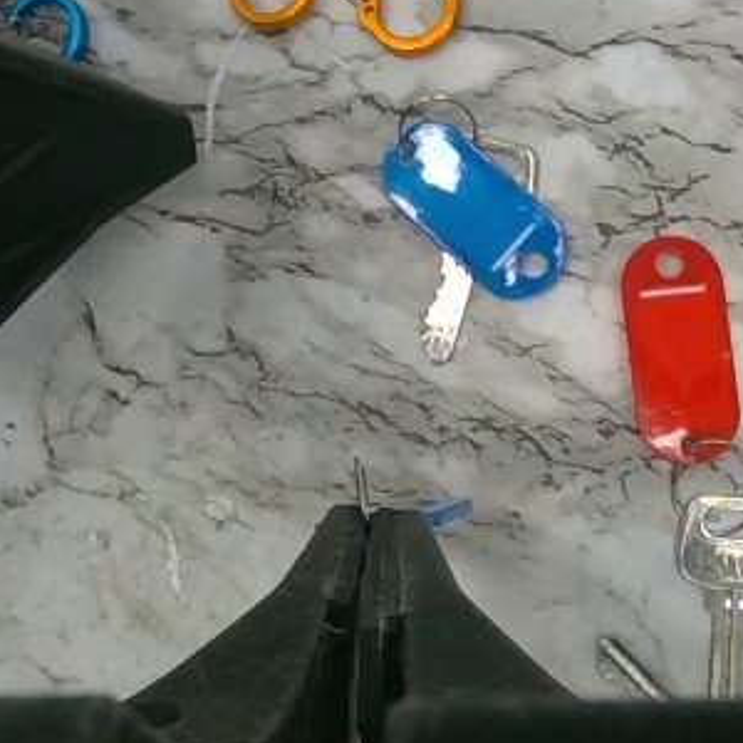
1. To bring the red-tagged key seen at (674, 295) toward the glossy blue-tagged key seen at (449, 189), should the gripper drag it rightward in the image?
no
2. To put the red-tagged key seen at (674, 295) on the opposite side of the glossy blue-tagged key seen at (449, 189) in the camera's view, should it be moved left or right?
left
